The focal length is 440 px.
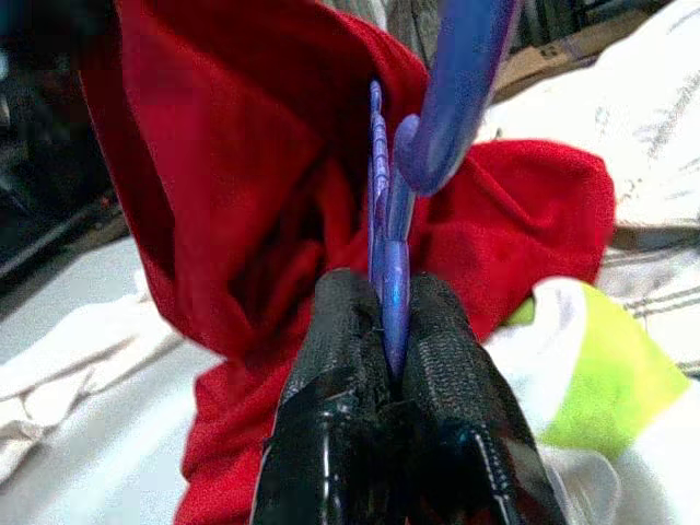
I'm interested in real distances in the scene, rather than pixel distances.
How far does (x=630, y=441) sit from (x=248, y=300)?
14.3cm

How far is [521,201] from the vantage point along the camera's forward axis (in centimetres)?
23.0

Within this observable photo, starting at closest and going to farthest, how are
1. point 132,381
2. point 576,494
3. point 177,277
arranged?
1. point 576,494
2. point 177,277
3. point 132,381

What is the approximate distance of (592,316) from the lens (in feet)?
0.525

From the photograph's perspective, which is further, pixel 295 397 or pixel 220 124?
pixel 220 124

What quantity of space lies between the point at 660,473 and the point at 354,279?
10.2 centimetres

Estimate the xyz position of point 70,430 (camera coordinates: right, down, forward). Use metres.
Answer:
(-0.239, 0.147, 0.388)

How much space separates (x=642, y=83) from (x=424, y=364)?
284mm

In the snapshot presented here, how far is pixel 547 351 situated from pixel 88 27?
0.186m

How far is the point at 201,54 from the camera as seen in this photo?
0.501 feet

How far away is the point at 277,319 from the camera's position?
0.632 ft

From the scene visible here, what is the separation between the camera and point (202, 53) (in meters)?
0.153

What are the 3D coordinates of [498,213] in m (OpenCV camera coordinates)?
(0.077, -0.024, 0.219)

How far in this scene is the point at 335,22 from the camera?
0.538 feet

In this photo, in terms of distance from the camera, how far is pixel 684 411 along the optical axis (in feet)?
0.404

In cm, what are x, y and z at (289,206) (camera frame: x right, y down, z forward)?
(-2.4, -2.4, 19.3)

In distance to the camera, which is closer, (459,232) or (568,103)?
(459,232)

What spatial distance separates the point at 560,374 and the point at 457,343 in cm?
10.1

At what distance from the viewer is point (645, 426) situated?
0.409ft

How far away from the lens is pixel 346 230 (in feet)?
0.646

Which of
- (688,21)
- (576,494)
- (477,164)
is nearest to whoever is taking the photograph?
(576,494)

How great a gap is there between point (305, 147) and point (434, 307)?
0.130 metres

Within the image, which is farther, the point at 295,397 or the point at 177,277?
the point at 177,277
